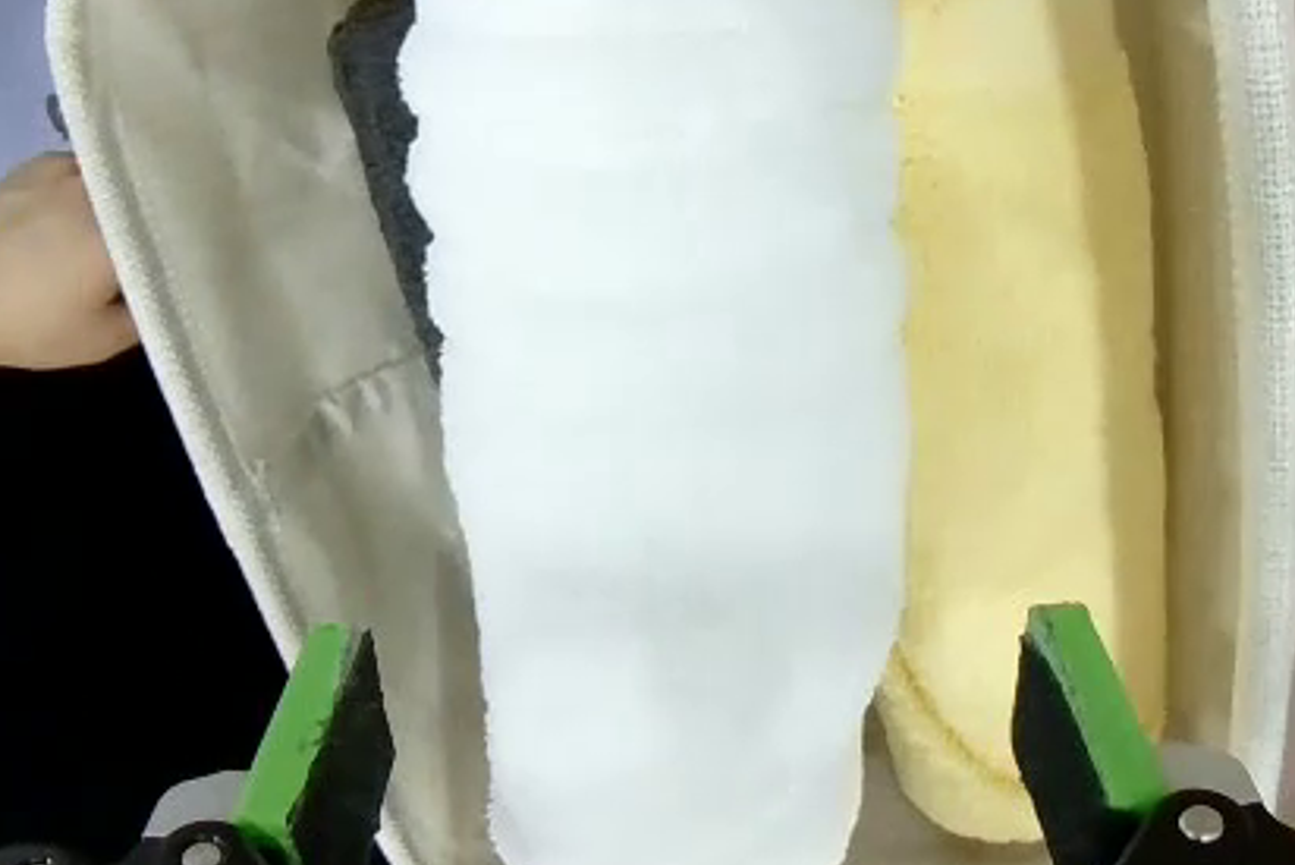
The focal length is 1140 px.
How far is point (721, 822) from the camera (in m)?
0.165
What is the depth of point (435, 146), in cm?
15.8
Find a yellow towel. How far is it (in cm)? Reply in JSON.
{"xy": [1038, 482], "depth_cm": 22.4}
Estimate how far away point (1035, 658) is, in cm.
12.2
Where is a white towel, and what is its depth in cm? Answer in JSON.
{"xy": [645, 64], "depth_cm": 14.4}
